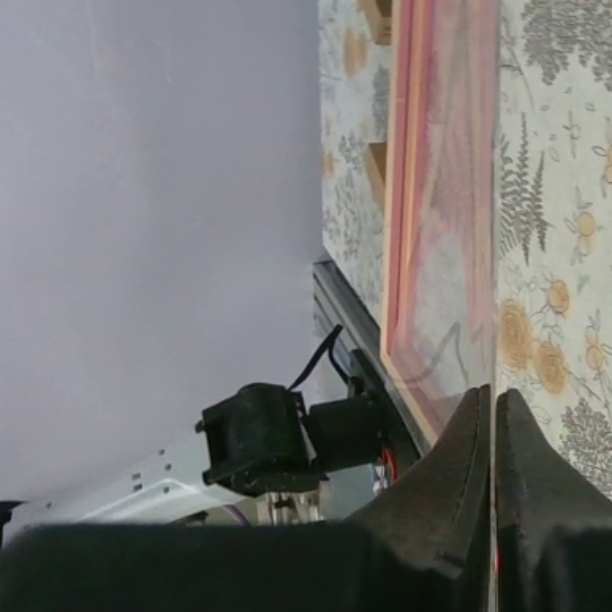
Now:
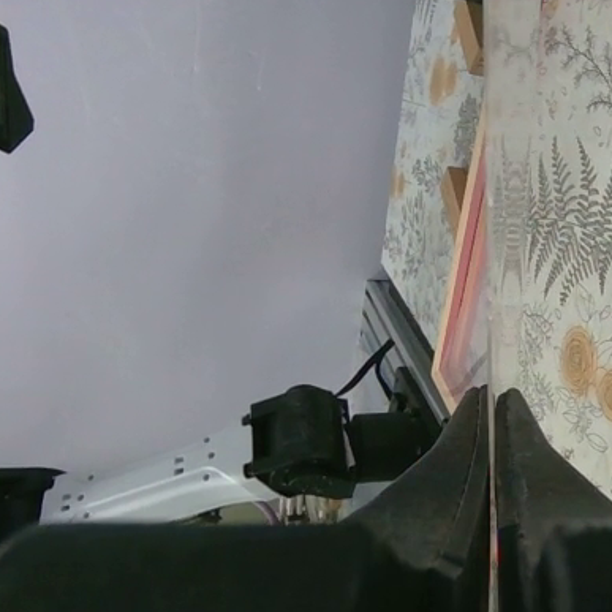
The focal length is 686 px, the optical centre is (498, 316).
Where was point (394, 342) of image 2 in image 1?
[344, 325]
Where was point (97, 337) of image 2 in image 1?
[40, 357]
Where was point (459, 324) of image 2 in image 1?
[400, 304]
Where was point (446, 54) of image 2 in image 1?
[354, 24]
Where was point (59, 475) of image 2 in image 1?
[15, 506]
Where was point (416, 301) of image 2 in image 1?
[360, 282]
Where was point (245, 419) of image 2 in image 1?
[198, 426]
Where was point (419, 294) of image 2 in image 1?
[362, 275]
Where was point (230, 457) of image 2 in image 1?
[187, 467]
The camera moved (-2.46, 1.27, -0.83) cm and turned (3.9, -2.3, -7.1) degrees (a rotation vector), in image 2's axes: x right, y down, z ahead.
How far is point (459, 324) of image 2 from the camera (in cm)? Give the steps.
Match in image 1: (400, 304)
Lens distortion: small
Without the rotation = (400, 304) rotated by (-3.9, 2.3, 7.1) degrees = (427, 340)
Shift in x = 427 - 459 = -32 px
Pixels from centre = 427 - 498 = -71 px
Depth = (focal length × move right - pixels from centre × move ahead) / shift = (686 × (-2.46) - (-71) × (-0.83)) / (-32) = (-1687.56 - 58.93) / (-32) = -1746.49 / (-32) = 54.6 cm
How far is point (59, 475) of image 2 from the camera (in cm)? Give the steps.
Match in image 1: (15, 506)
Lens distortion: too large to triangulate
Depth ≈ 59.5 cm
